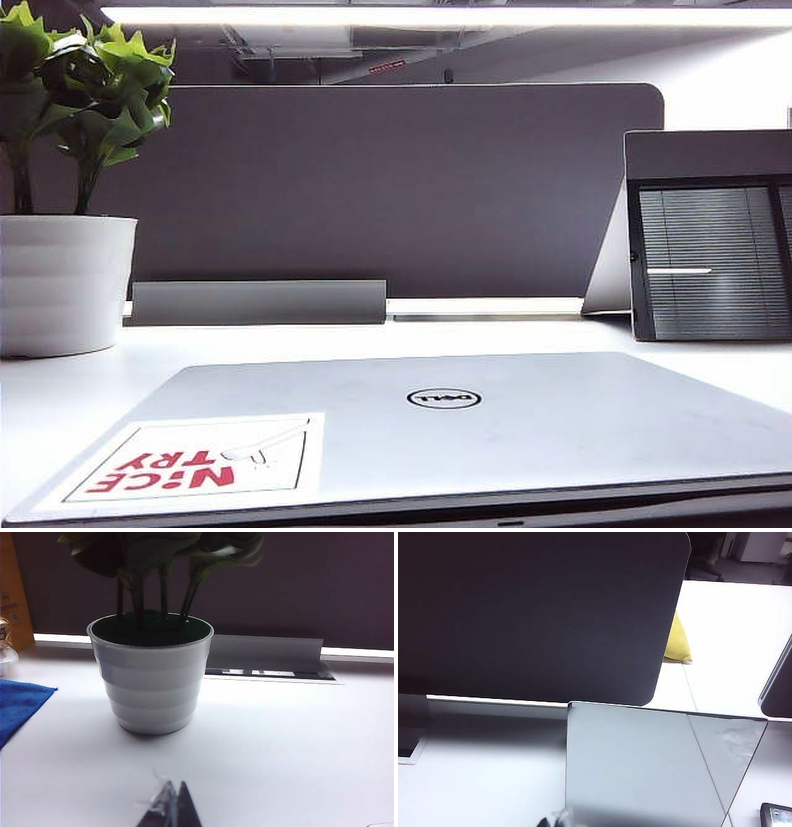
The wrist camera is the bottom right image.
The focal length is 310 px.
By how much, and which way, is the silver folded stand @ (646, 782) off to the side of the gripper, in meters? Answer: 0.079 m right
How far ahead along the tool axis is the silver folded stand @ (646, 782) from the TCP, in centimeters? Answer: 19.3 cm
